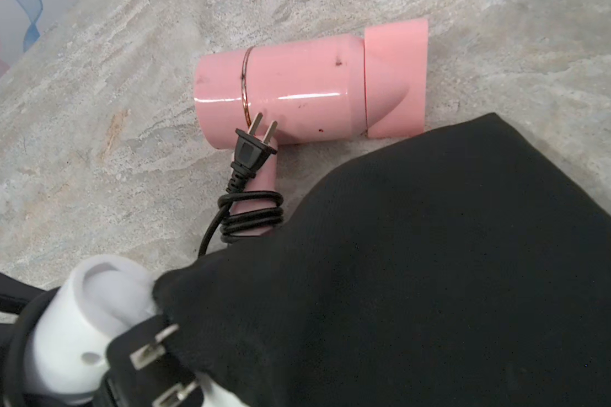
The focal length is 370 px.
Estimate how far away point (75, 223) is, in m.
0.326
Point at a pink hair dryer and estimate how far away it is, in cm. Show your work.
Pixel: (341, 87)
Endpoints: (197, 114), (426, 75)
Span in the image = √((426 - 197)² + (114 - 75)²) = 232 px
Physical span ≈ 14.3 cm
Depth = focal length × physical span / span in the image = 370 × 14.3 / 232 = 22.8 cm
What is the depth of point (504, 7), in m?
0.269
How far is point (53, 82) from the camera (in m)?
0.395
